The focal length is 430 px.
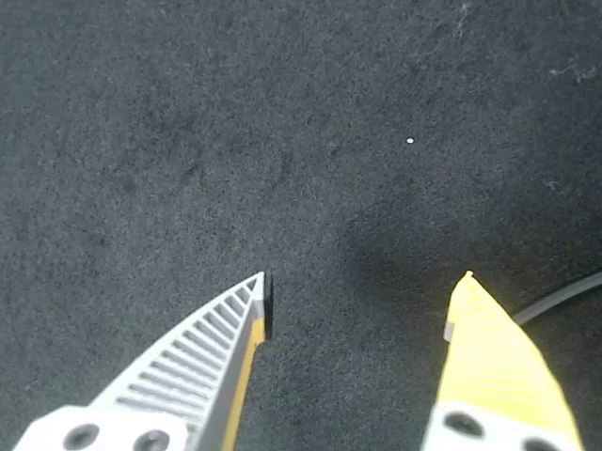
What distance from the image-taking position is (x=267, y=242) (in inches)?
6.54

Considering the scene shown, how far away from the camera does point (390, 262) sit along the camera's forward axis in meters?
0.159

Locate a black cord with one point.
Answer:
(554, 297)

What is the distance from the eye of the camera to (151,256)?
174 millimetres

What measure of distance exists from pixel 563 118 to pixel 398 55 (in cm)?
6.0

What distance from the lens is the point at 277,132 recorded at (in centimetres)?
16.1

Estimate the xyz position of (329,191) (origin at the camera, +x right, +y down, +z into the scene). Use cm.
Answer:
(1.5, -1.1, 16.0)

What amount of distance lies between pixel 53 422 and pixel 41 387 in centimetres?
14.1

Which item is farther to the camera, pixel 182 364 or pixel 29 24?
pixel 29 24

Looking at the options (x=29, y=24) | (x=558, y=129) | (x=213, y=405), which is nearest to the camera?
(x=213, y=405)

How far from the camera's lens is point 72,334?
18.3 cm

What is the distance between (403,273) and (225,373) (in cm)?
9.0

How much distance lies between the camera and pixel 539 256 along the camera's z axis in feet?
0.493

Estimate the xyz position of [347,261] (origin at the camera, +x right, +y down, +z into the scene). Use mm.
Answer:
(21, 16, 162)

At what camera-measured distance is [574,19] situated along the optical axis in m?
0.141

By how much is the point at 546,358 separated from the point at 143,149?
170mm

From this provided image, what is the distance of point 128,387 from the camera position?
8.5cm

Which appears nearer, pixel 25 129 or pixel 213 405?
pixel 213 405
